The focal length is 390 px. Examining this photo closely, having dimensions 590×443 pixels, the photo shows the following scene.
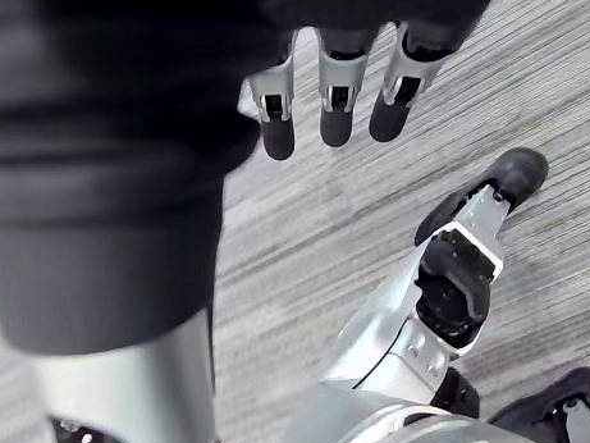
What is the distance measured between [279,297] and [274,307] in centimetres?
1.8

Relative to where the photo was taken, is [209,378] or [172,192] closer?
[172,192]

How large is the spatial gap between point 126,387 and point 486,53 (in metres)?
0.638

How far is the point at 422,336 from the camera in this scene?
0.992ft

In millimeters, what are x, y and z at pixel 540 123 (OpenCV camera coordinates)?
(331, -132, 530)

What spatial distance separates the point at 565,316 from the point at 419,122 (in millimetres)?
321

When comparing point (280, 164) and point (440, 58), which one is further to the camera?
point (280, 164)

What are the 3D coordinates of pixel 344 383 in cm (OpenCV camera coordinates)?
(3.6, 11.8, 28.0)

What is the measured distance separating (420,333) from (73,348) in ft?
0.933

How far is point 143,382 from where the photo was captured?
0.267 feet

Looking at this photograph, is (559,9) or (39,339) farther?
(559,9)

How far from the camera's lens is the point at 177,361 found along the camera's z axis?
3.36 inches

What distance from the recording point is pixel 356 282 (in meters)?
0.566

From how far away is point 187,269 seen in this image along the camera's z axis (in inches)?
2.40

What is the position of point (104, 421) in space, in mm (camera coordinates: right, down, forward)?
(-43, 45, 85)

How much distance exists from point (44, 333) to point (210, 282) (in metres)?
0.033

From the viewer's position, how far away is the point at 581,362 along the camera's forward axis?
0.478 m

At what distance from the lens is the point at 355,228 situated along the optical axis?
57.9cm

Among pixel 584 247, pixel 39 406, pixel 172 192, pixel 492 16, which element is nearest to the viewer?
pixel 172 192

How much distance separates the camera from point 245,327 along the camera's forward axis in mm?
612

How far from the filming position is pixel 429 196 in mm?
556

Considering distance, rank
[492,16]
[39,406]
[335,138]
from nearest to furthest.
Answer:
[335,138] < [492,16] < [39,406]
